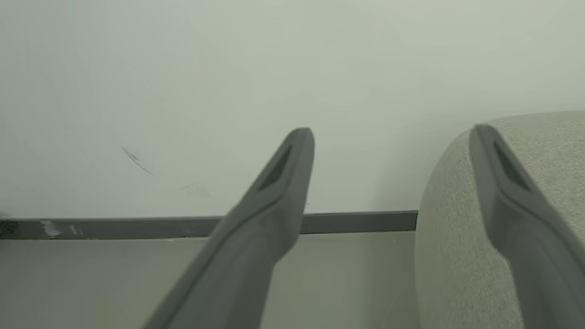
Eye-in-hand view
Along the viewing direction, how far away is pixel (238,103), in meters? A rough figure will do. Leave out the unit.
0.68
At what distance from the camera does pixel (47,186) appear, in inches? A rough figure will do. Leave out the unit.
32
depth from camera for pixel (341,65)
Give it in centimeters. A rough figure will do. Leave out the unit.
61
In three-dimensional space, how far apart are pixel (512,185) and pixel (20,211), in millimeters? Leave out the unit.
975
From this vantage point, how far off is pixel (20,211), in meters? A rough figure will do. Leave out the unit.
0.86
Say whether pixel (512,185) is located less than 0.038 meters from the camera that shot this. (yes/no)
No.
